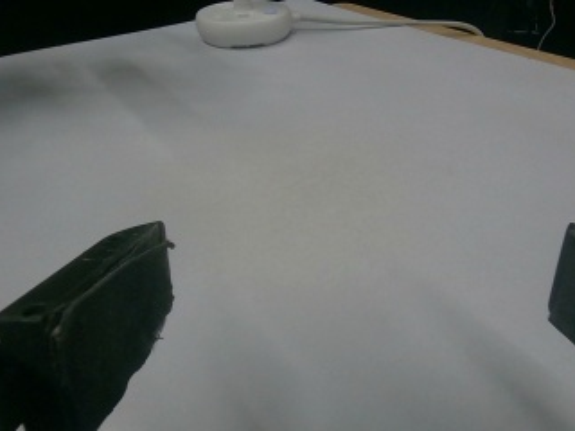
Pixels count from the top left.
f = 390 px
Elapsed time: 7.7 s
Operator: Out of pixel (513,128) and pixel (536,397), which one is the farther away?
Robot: Pixel (513,128).
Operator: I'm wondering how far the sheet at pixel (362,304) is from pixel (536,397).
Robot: 7.7cm.
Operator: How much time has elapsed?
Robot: The elapsed time is 7.7 s.
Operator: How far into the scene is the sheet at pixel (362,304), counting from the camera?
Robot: 17.9cm.
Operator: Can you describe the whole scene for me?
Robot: Two dark gripper fingers are spread apart over a wide, pale tabletop that is mostly empty. At the far edge sits a rounded white object with a white cable running off to the right. The background beyond the table is very dark.
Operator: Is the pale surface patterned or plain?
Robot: It looks plain, with only soft shadows across it.
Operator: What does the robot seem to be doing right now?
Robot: No clear task is under way; the gripper is open over a mostly bare surface and holding nothing.
